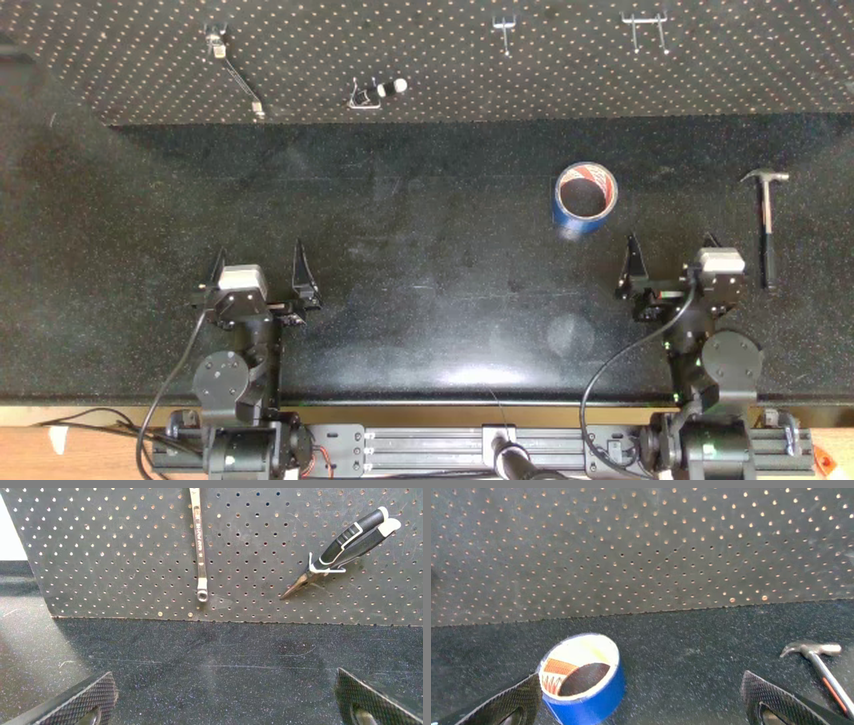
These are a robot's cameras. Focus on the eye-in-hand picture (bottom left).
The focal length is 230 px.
Q1. 60cm forward along the gripper axis — would that still leave it short of the pegboard at [105, 543]?
A1. no

Q2. Is the pegboard at [105, 543] leftward or rightward of the gripper?
A2. From what I can see, left.

Q3. Give me the depth of the combination wrench at [198, 536].
A3. It's about 32.0cm away.

Q4. Where is the combination wrench at [198, 536] left-right relative to the gripper fingers, and how far?
A4. Approximately 4.6cm left.

